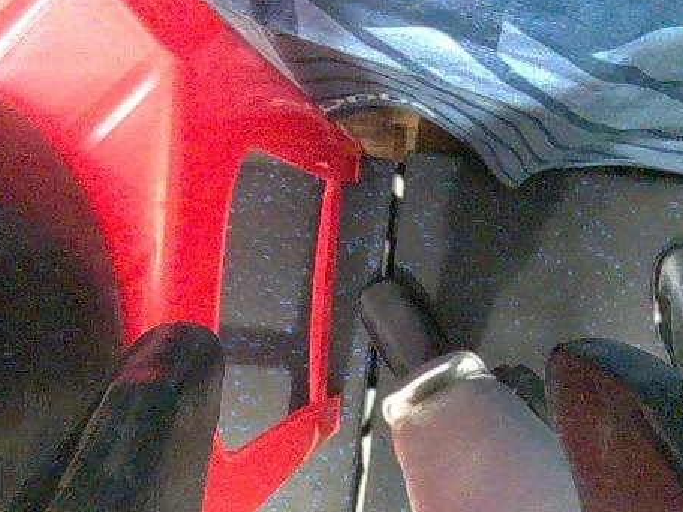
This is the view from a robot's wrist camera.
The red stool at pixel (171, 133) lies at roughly 228 mm from the camera.
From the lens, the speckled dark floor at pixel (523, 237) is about 665 mm away.
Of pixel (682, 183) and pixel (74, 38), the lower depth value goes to pixel (74, 38).
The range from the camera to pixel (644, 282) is 657 mm.
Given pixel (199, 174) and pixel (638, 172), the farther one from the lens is pixel (638, 172).
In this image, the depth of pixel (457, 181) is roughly 665 mm.
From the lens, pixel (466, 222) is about 669 mm away.
